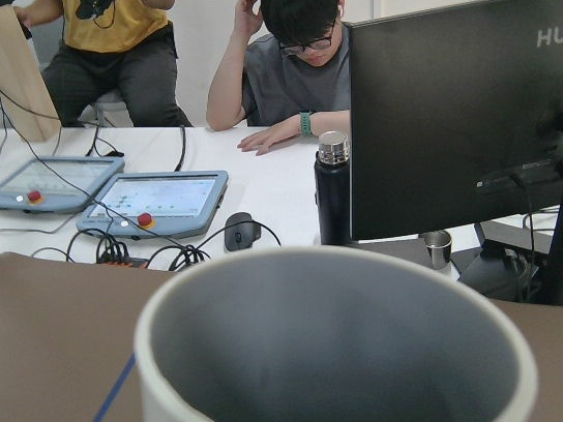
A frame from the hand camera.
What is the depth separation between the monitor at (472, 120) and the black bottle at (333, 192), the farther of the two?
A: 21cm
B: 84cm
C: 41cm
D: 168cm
A
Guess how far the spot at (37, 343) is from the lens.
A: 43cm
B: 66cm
B
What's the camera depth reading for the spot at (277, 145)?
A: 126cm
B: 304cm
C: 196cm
A
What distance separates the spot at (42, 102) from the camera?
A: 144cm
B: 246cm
A
